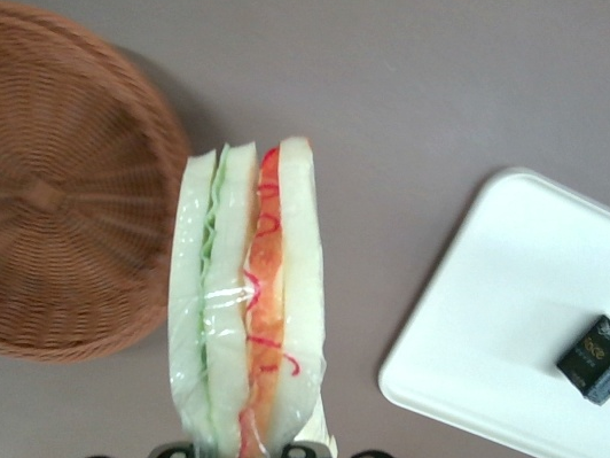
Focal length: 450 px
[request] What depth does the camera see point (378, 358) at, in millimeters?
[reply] 457mm
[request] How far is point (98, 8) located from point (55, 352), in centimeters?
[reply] 29.9cm
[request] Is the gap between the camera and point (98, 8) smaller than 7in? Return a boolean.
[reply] false
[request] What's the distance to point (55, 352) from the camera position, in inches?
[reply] 15.7in
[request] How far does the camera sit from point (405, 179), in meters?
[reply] 0.409m
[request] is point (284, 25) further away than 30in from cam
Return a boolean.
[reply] false
